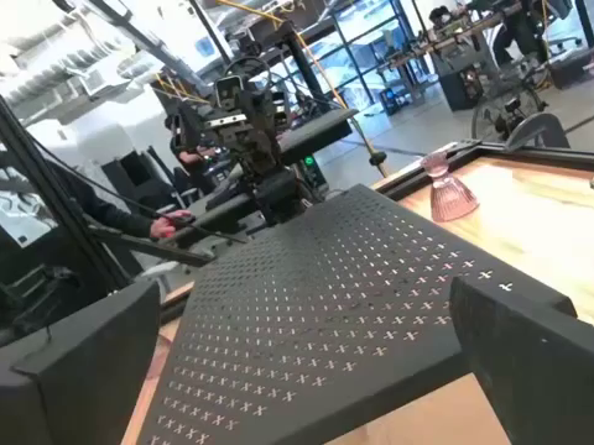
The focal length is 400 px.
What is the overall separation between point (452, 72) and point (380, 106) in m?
0.878

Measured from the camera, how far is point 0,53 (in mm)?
3436

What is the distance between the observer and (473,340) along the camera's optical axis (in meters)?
0.098

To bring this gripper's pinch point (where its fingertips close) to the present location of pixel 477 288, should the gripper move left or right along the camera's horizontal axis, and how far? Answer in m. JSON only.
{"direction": "right", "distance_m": 0.039}

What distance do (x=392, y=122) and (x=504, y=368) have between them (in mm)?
5629

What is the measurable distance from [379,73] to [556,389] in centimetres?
513.7

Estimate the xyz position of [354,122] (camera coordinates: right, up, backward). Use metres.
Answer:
(0.186, 0.326, -1.325)

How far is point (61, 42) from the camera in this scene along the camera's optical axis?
3.620m

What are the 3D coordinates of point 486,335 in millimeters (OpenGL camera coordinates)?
(43, -25, -92)

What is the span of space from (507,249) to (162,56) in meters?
4.322

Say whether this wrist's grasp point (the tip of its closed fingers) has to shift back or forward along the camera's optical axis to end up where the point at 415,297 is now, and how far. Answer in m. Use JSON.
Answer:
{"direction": "forward", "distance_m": 0.104}

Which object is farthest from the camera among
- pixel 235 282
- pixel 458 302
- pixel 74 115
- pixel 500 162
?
pixel 74 115

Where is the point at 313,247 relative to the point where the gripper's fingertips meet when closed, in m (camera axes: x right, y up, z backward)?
(0.010, -0.003, -0.240)

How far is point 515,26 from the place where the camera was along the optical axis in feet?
12.926

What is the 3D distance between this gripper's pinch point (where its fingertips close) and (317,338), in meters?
0.123

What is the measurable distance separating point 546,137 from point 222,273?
58.0 centimetres

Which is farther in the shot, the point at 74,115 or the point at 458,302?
the point at 74,115

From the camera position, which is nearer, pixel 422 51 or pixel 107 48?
pixel 107 48

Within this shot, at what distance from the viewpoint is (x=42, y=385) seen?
58mm

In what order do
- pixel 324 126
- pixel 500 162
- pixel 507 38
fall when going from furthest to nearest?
1. pixel 507 38
2. pixel 324 126
3. pixel 500 162

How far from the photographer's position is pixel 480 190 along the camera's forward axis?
63.4 cm

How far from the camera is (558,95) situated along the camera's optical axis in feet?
12.387

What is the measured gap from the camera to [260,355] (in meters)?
0.236

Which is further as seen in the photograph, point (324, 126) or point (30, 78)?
point (30, 78)

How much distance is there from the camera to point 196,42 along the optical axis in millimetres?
4230

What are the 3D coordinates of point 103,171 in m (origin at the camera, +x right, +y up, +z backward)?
(-2.078, 0.550, -4.160)

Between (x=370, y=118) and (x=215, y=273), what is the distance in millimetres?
4787
